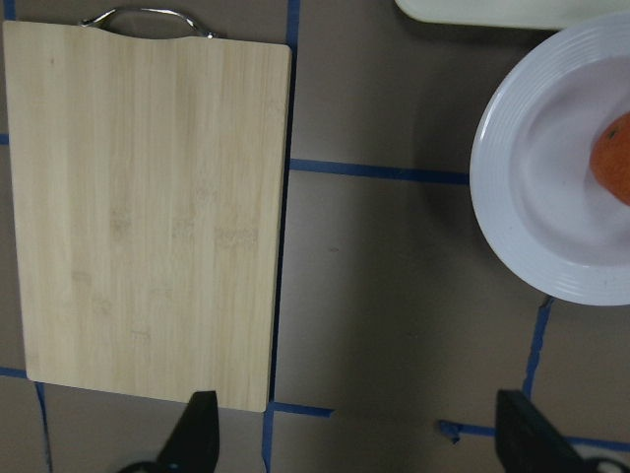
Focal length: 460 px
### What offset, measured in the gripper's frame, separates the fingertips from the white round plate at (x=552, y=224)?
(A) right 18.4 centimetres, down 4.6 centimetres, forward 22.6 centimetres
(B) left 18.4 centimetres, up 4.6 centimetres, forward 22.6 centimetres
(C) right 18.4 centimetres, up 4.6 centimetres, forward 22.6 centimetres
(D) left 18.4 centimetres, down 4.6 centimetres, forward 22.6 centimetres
C

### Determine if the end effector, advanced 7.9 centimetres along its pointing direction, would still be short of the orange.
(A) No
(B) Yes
B

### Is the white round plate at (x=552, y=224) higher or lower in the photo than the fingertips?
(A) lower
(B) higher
B

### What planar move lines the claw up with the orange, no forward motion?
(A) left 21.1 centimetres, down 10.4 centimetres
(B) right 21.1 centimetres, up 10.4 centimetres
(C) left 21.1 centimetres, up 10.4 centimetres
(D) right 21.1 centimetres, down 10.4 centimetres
B

